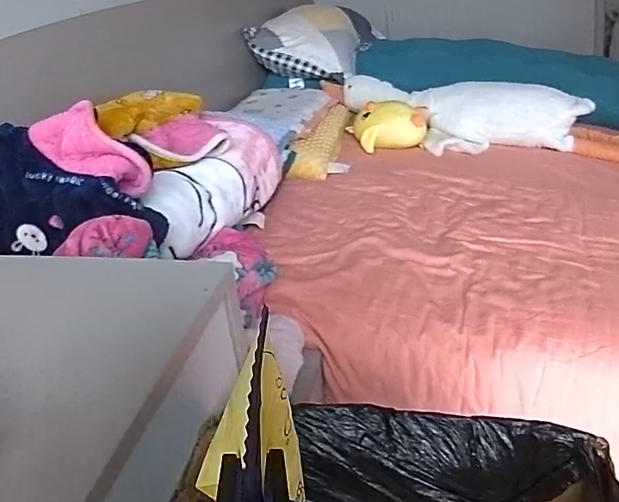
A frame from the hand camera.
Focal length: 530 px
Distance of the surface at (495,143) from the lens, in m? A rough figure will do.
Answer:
Roughly 1.45 m from the viewpoint.
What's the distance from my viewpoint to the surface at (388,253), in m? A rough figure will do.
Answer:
About 0.97 m.
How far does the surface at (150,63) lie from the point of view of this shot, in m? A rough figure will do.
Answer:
Its depth is about 1.18 m.
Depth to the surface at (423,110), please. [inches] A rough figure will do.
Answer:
Close to 58 in.
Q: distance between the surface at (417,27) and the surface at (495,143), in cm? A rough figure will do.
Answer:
I'd say 147 cm.
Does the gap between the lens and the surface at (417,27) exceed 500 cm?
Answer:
No
